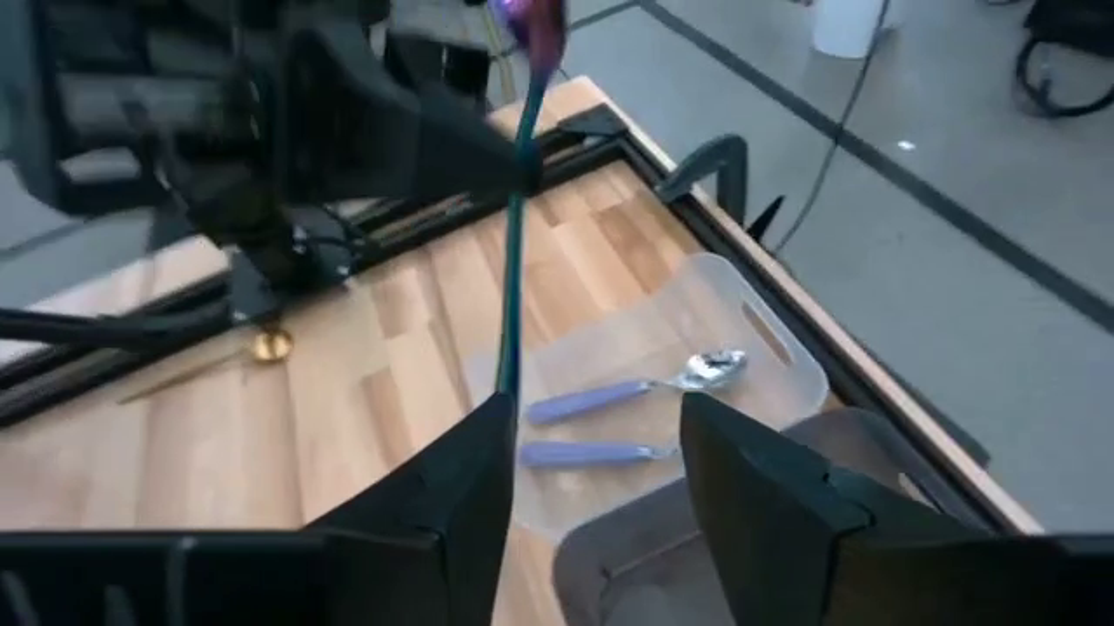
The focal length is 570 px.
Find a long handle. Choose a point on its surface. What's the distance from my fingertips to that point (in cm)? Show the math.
Where the fingertips would meet: at (607, 411), depth ~ 10.9 cm
Long handle: at (554, 409), depth ~ 42.6 cm
Forward = object depth - fingertip depth = 42.6 - 10.9 = 31.7 cm
Right of the fingertips ~ -0.9 cm
Down from the fingertips ~ 5.2 cm
Total distance = sqrt(forward**2 + right**2 + down**2) = sqrt(31.7**2 + (-0.9)**2 + 5.2**2) = 32.1 cm
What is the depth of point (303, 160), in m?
0.18
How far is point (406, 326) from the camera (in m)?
0.52
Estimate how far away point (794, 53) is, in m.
2.12
